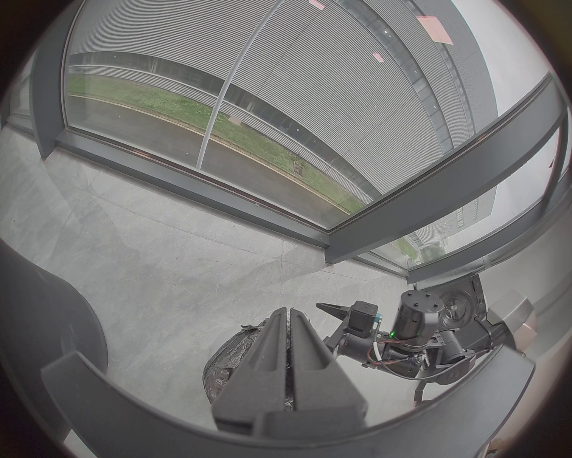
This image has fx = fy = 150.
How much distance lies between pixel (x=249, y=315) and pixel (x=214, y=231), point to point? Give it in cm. Around 29.8 centimeters.
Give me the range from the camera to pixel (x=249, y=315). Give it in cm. Around 44.7 centimeters.
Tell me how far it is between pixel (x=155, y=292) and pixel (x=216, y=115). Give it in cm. Around 50.4 centimeters.
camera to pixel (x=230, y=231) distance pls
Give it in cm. Around 53.2 centimeters.
